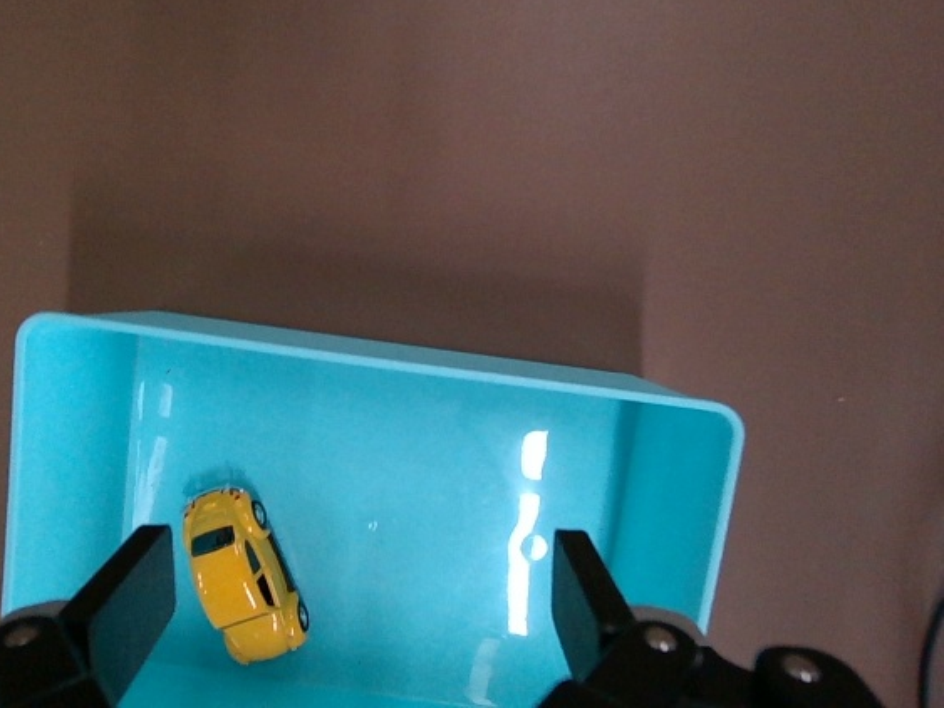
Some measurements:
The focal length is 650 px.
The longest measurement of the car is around 105mm.
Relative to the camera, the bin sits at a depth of 326mm.
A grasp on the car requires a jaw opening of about 51mm.
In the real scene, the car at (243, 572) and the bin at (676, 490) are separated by 236mm, point to point.
